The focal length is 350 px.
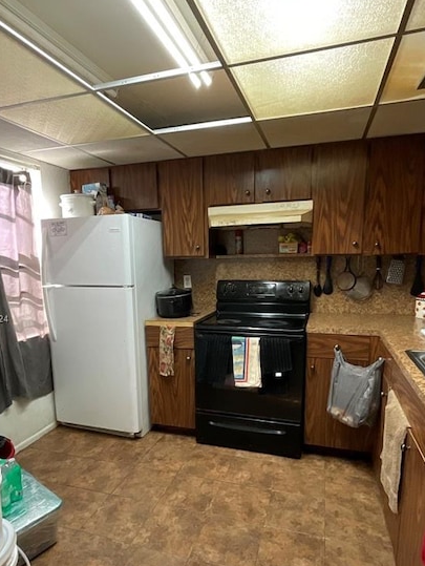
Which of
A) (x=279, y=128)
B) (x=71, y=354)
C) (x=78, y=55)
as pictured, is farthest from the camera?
(x=71, y=354)

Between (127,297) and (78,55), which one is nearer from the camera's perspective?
(78,55)

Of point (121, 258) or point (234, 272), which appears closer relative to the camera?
point (121, 258)

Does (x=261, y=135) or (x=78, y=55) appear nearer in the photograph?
(x=78, y=55)

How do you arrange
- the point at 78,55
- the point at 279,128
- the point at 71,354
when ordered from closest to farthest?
the point at 78,55 < the point at 279,128 < the point at 71,354

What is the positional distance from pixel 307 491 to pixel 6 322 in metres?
2.27

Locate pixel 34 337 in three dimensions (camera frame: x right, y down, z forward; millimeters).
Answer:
(-1387, 442, 2666)

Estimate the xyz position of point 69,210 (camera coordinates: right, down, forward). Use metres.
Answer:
(-1.11, -0.54, 2.78)

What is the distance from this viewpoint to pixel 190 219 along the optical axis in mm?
2886

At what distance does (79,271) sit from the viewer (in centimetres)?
264

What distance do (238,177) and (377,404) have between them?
1849 mm

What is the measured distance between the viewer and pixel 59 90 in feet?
5.68

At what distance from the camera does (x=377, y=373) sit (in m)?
2.03

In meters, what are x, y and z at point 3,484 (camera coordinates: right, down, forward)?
(-0.99, 0.97, 1.55)

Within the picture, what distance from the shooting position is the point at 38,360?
268 cm

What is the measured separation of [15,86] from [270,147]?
1616mm

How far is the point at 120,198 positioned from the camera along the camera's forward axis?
9.98 ft

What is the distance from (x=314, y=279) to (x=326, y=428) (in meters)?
1.18

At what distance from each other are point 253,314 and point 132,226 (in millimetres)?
1122

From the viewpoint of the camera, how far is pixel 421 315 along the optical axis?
2272mm

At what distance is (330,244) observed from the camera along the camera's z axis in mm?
2581

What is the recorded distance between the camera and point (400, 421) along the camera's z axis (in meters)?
1.44

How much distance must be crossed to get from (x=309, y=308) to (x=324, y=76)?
1.57m
